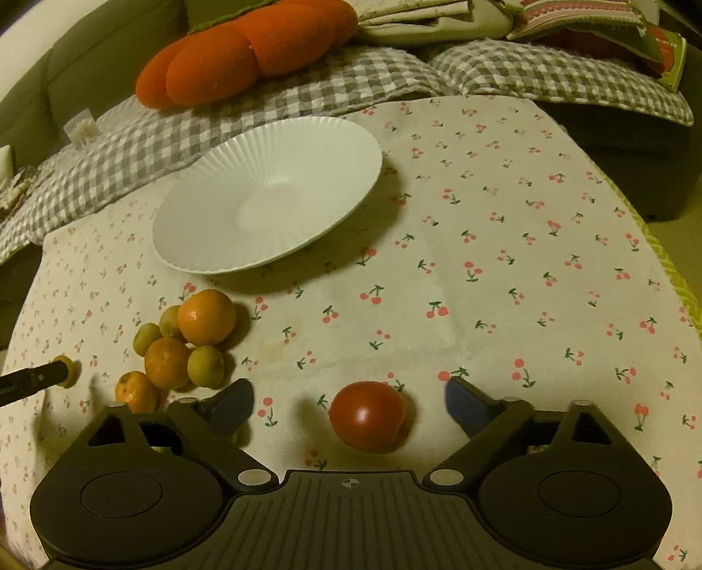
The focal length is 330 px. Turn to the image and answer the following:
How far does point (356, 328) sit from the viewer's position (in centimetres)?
20.6

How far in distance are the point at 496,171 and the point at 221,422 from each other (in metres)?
0.29

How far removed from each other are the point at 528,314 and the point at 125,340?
31.8 centimetres

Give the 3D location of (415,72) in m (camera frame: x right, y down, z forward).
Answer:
(0.085, -0.310, 0.354)

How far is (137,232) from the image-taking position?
0.32m

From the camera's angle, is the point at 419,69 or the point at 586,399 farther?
the point at 419,69

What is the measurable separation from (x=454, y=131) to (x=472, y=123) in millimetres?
28

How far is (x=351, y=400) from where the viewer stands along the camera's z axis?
0.513ft

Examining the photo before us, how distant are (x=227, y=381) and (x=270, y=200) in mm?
175

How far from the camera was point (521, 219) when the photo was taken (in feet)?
0.76

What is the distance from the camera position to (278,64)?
12.81 inches

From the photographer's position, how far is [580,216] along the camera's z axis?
220 millimetres

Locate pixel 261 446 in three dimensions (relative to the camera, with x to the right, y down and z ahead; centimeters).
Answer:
(-5.3, 8.4, 17.5)

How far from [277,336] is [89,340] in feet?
0.72

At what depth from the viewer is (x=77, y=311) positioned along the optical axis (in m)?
0.28

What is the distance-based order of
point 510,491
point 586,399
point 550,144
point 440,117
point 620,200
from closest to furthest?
1. point 510,491
2. point 586,399
3. point 620,200
4. point 550,144
5. point 440,117

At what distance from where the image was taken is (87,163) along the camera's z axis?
0.37 metres

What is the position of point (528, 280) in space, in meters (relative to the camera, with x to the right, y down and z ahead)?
(0.121, -0.016, 0.202)

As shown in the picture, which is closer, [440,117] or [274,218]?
[274,218]

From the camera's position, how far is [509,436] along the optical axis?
0.07 metres

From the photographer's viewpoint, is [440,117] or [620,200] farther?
[440,117]

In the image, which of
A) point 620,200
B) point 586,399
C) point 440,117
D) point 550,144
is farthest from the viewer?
point 440,117

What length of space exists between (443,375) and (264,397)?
0.11 m
